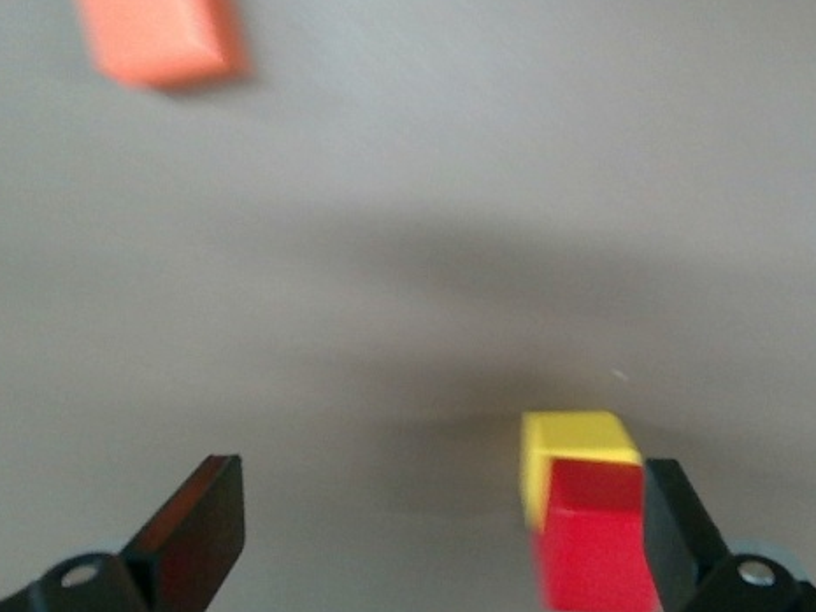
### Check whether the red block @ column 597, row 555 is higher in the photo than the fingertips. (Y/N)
N.

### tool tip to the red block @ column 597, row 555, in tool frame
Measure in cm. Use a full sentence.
Using the gripper's own axes, the move from the fingertips to the red block @ column 597, row 555 is 5.5 centimetres right, 8.8 centimetres down and 10.8 centimetres forward.

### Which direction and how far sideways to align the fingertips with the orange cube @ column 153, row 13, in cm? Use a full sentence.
To be in line with the orange cube @ column 153, row 13, the fingertips should slide 13.9 centimetres left.

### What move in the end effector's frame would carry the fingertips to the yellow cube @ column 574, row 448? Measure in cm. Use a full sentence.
In the gripper's frame, the offset from the fingertips to the yellow cube @ column 574, row 448 is 5.3 centimetres right, 6.9 centimetres down and 17.1 centimetres forward.

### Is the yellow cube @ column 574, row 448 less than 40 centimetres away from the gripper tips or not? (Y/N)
Y

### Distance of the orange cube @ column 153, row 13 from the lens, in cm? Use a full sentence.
Along the camera's viewing axis, the orange cube @ column 153, row 13 is 30.2 centimetres out.

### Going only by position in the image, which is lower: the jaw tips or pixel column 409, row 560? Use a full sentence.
In the image, pixel column 409, row 560 appears lower than the jaw tips.

